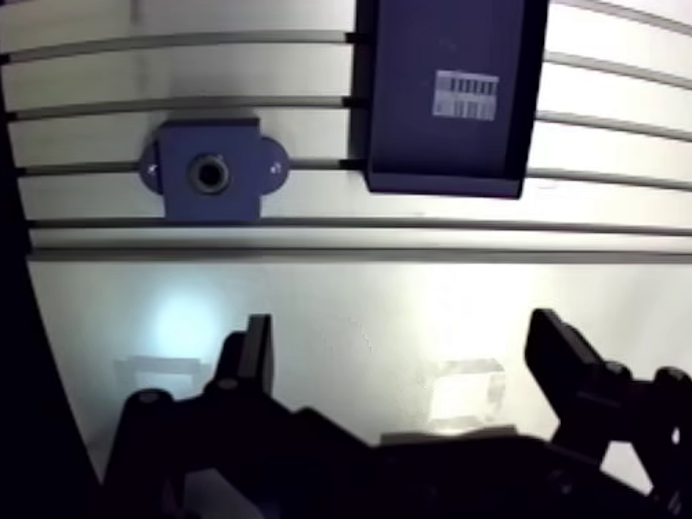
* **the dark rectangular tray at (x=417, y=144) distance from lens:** 40.3 cm
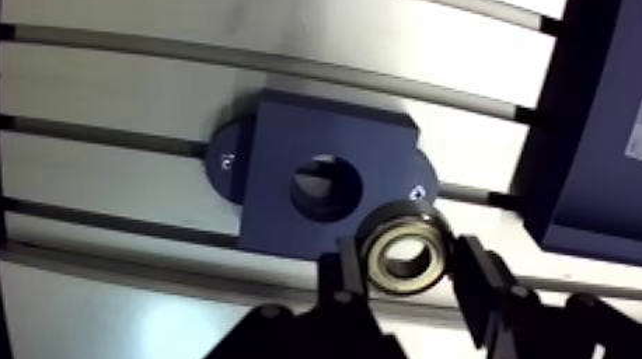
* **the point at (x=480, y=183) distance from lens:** 28.3 cm
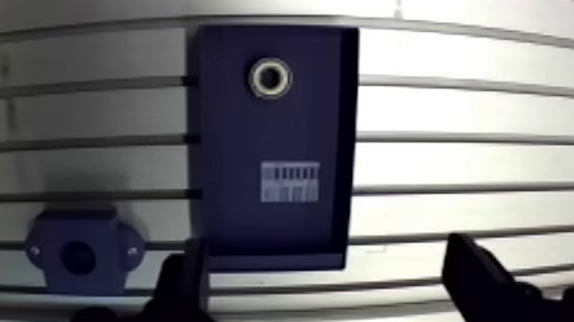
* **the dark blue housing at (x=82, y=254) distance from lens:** 42.4 cm
